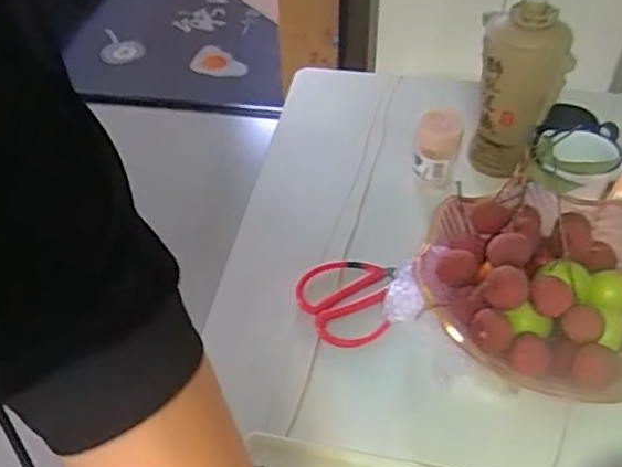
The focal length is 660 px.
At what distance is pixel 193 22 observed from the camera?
86.05 inches

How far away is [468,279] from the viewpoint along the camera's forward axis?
1.986ft

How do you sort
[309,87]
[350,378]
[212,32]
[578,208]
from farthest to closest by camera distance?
1. [212,32]
2. [309,87]
3. [578,208]
4. [350,378]

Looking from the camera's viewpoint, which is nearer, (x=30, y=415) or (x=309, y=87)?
(x=30, y=415)

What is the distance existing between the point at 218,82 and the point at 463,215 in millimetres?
1540

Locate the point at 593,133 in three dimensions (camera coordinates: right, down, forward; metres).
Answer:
(0.308, -0.110, 0.728)

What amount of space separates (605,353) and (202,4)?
2.088 metres

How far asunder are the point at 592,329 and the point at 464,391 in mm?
120

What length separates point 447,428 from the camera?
58.1 centimetres

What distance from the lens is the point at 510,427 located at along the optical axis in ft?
1.860

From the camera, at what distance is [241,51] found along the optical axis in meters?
2.036

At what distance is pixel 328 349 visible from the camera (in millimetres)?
621

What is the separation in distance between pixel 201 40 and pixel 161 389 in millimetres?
2020

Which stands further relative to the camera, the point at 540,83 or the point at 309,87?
the point at 309,87

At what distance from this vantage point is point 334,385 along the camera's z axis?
0.611 m

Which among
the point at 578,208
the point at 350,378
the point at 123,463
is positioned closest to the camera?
the point at 123,463

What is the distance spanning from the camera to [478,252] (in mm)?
610

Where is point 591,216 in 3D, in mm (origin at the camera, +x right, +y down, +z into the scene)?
(281, -17, 670)

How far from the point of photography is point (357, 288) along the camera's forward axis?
657 millimetres

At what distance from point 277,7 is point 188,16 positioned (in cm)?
60.6

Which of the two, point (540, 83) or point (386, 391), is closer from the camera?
point (386, 391)

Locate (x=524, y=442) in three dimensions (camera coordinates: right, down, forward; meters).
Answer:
(0.178, 0.174, 0.557)

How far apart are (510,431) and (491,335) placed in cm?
8.2
